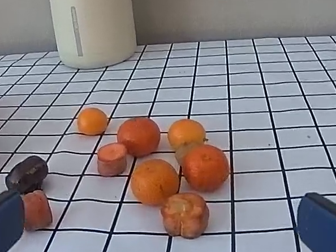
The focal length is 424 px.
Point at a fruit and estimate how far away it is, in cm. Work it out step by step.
Pixel: (155, 181)
Opposite edges: (135, 197), (172, 166)
Size in pixels = sqrt((172 - 135)**2 + (197 - 166)**2) = 48 px
Actual size ~ 4.0 cm
Distance = focal length * actual size / size in pixels = 424 * 4.0 / 48 = 35.3 cm
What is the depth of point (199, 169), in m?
0.342
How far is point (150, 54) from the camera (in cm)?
70.6
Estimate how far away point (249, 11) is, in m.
0.732
